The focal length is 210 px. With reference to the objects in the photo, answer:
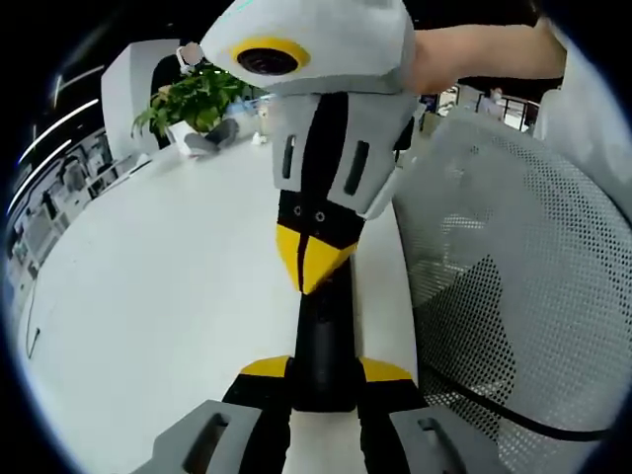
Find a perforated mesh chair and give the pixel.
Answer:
[513,296]

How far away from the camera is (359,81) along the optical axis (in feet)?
0.20

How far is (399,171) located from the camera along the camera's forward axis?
8.6 centimetres

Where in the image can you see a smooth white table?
[148, 306]

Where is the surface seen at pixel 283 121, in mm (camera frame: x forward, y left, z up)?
(102, 25, 78)

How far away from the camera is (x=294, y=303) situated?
160mm

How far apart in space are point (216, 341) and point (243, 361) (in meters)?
0.03

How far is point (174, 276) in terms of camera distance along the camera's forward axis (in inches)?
6.93

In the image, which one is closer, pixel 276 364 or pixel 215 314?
pixel 276 364

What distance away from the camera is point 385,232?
0.727 ft

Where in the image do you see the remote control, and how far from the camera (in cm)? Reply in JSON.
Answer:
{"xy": [322, 346], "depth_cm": 12.2}

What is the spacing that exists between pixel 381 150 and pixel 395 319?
0.12 m

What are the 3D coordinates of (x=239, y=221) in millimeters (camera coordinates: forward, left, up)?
(238, 107, 42)

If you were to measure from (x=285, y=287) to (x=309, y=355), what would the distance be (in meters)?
0.07

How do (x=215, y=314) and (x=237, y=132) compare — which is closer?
(x=215, y=314)

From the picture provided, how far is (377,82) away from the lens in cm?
5.8

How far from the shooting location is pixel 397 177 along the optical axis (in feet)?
0.29

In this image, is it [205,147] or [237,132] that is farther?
[237,132]

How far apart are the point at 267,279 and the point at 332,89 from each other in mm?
152

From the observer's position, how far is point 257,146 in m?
0.48
